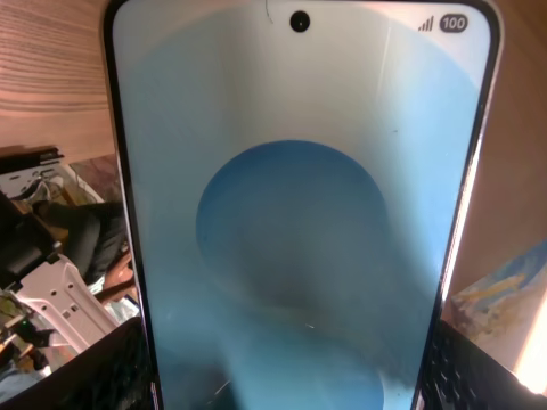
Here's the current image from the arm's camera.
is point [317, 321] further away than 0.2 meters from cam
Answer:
Nope.
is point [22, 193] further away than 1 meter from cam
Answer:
Nope.
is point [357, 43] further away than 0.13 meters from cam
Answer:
Nope.
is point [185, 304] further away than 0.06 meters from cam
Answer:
Yep.
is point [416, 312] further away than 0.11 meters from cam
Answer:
Nope.
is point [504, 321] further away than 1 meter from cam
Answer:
Yep.
